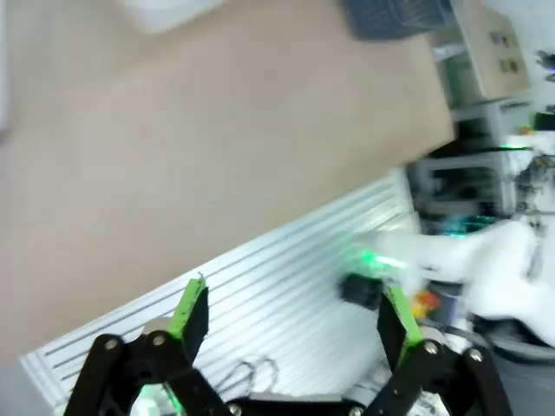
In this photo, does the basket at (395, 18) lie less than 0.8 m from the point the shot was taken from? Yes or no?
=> yes
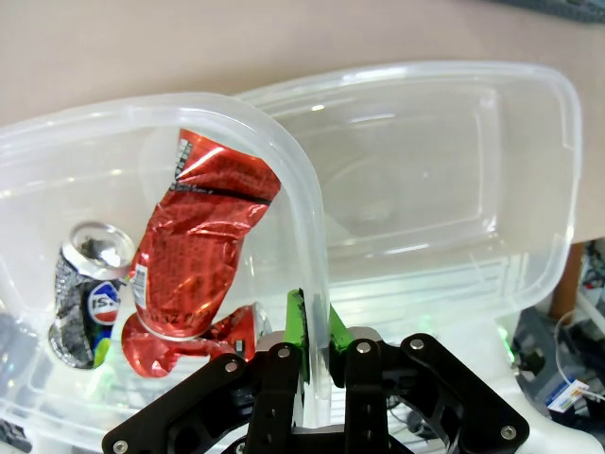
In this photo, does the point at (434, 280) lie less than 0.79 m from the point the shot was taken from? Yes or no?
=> yes
